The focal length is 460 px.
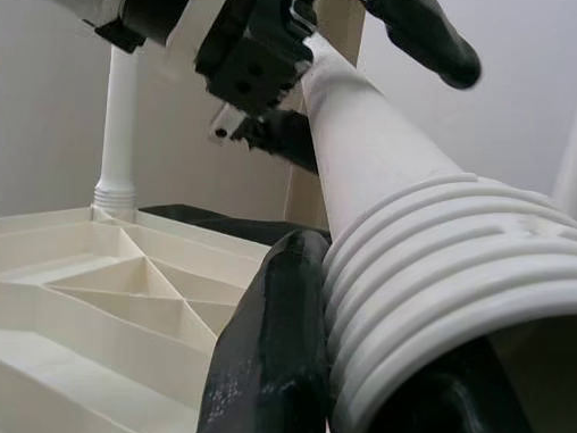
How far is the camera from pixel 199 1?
14.6 cm

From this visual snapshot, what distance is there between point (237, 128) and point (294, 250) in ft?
0.401

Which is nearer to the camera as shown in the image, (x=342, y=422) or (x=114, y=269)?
(x=342, y=422)

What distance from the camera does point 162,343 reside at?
0.912 ft

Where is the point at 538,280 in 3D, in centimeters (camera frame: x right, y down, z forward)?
(3.3, 0.8, 6.1)

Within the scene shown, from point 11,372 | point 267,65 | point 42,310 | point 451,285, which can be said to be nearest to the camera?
point 451,285

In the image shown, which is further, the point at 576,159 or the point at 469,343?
the point at 576,159

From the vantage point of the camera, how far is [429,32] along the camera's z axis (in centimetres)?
16.4

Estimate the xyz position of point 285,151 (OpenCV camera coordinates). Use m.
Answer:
(-0.001, -0.029, 0.203)

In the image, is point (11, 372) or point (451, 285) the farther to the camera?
point (11, 372)

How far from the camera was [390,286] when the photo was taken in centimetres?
6.1

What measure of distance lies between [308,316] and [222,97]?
120mm

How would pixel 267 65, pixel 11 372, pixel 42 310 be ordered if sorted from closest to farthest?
1. pixel 267 65
2. pixel 11 372
3. pixel 42 310

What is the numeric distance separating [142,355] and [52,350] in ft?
0.217

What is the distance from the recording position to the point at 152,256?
0.490 meters

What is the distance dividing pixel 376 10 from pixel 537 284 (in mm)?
130

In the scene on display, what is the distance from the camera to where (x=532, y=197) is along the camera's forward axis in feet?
0.222

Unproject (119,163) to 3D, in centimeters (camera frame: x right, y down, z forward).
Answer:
(-21.4, -6.9, 57.9)

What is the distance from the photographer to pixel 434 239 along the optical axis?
6.2cm

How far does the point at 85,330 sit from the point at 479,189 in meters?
0.294

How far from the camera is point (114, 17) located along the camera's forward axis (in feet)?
0.532

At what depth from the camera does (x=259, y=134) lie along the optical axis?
20.2 centimetres
